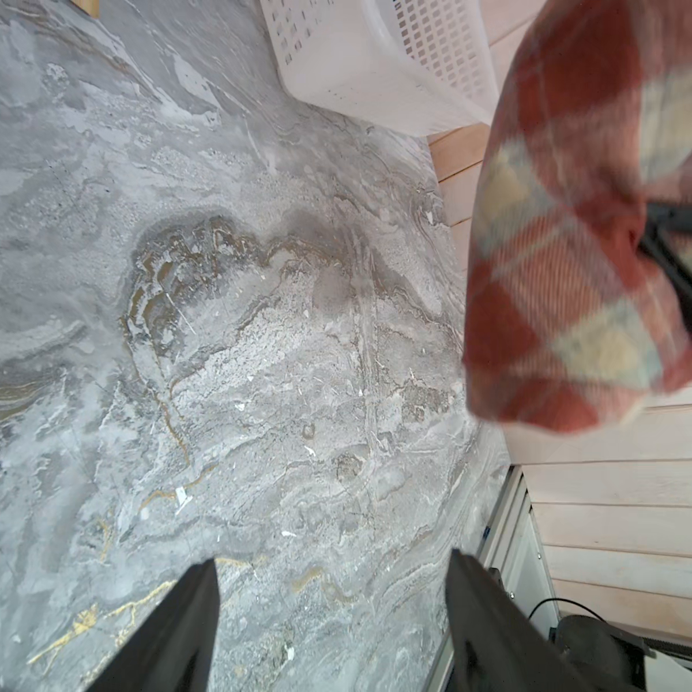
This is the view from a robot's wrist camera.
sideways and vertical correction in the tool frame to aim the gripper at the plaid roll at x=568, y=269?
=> right: 11.2 cm / up: 3.8 cm
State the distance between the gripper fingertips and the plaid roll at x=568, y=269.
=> 16.8 cm
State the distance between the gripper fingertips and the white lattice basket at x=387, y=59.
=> 28.8 cm
